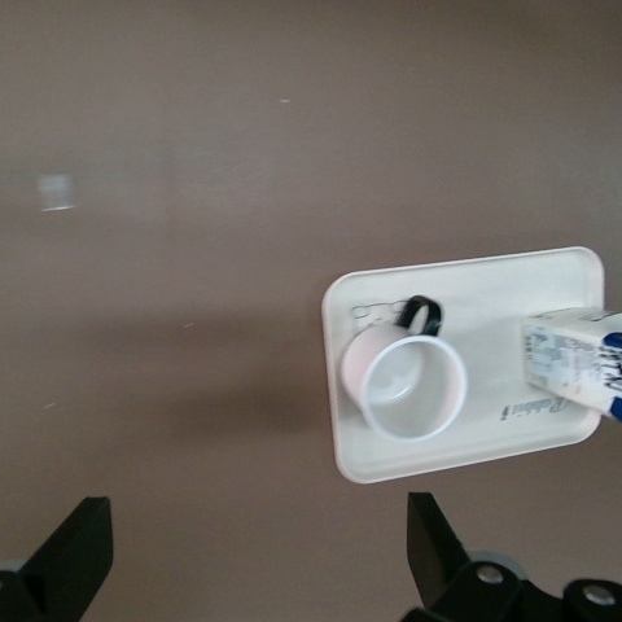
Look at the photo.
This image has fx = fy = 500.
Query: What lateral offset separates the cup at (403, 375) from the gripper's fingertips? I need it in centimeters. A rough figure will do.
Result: Right: 12 cm
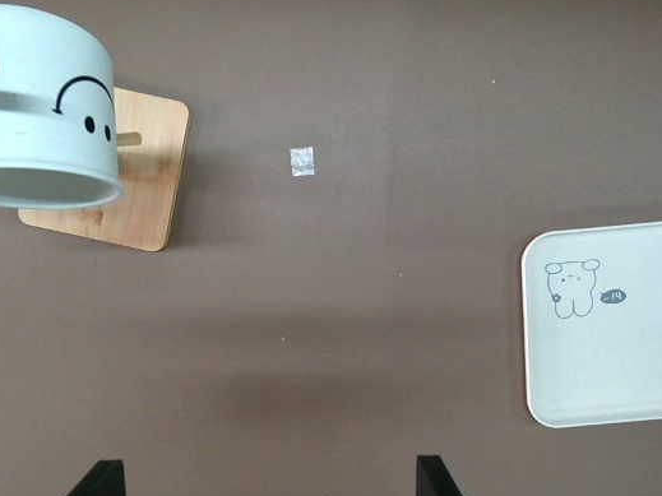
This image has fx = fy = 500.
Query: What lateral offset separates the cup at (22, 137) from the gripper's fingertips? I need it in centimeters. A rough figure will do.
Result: Left: 13 cm
